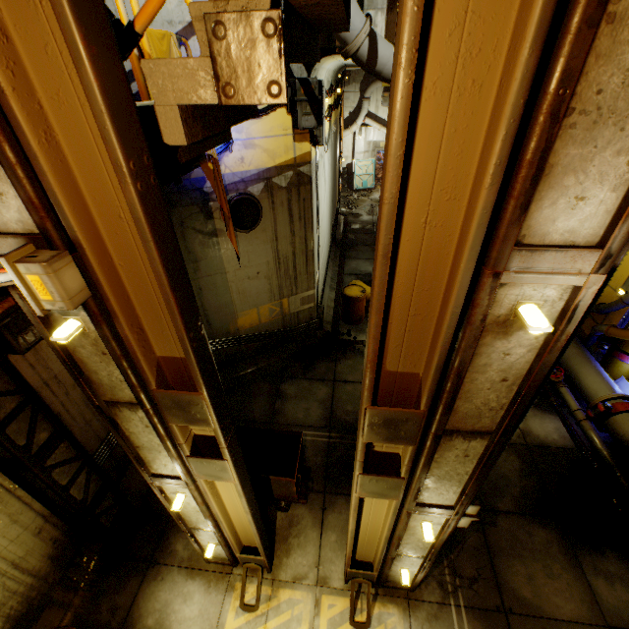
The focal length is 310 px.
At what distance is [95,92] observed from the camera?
1356mm

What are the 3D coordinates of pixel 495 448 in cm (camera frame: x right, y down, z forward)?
(149, 110, 259)

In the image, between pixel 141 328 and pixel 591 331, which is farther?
pixel 591 331

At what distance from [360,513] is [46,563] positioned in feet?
16.3

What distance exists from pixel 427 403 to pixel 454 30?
210cm

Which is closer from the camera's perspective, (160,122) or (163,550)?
(160,122)

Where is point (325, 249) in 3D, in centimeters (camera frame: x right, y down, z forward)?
(42, -245, 1177)

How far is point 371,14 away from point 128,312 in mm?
6350

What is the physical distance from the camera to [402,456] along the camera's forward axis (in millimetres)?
2975

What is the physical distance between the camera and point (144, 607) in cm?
514

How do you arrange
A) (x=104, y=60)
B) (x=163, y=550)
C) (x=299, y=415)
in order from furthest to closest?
(x=299, y=415) → (x=163, y=550) → (x=104, y=60)

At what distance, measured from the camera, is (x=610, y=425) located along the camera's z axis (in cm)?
699

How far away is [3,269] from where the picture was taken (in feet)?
6.29

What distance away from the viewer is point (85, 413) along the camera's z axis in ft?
17.9

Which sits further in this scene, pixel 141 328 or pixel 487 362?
pixel 141 328

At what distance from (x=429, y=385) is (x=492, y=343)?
496mm

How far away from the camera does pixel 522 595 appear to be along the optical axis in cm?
514

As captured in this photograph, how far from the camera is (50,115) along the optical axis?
159 cm

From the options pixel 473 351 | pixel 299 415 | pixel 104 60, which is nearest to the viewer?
pixel 104 60

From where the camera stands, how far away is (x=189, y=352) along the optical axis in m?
2.28

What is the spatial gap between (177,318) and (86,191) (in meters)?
0.89

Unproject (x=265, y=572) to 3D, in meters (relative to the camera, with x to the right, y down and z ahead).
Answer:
(-0.85, 4.48, 5.46)

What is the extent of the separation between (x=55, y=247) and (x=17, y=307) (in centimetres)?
293
